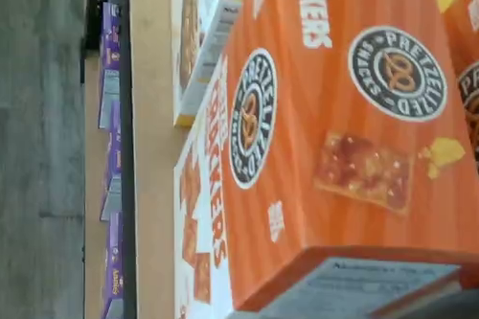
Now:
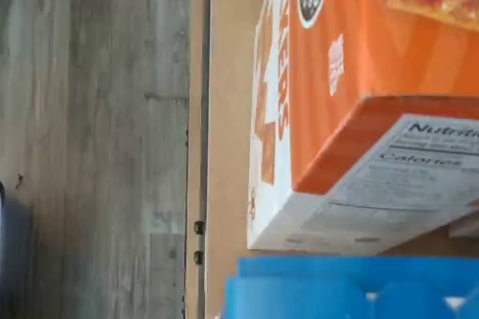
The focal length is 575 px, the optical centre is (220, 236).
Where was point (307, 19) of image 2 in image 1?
[242, 182]
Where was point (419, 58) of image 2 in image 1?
[338, 222]
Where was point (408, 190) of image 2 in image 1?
[324, 307]
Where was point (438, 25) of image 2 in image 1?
[348, 199]
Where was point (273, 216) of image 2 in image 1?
out of view
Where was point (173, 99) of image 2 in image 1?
[68, 217]
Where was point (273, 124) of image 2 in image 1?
[207, 254]
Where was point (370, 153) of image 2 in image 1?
[301, 282]
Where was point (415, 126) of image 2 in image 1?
[336, 265]
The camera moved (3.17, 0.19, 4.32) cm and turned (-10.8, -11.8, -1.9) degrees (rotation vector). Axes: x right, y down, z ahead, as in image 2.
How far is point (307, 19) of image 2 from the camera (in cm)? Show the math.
Match in image 1: (242, 182)
Lens distortion: small
Corrected for the turn = (242, 182) rotated by (10.8, 11.8, 1.9) degrees = (371, 68)
Shift in x = 371 - 307 = 64 px
Pixels from centre = 371 - 220 = 151 px
Depth = (focal length * move right - pixels from centre * move ahead) / shift = (575 * 3.17 - 151 * 4.32) / 64 = (1822.75 - 652.32) / 64 = 1170.43 / 64 = 18.3 cm
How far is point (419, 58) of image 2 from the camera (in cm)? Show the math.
Match in image 1: (338, 222)
Lens distortion: small
Corrected for the turn = (338, 222) rotated by (10.8, 11.8, 1.9) degrees = (476, 113)
Shift in x = 476 - 419 = 57 px
Pixels from centre = 476 - 220 = 256 px
Depth = (focal length * move right - pixels from centre * move ahead) / shift = (575 * 3.17 - 256 * 4.32) / 57 = (1822.75 - 1105.92) / 57 = 716.83 / 57 = 12.6 cm
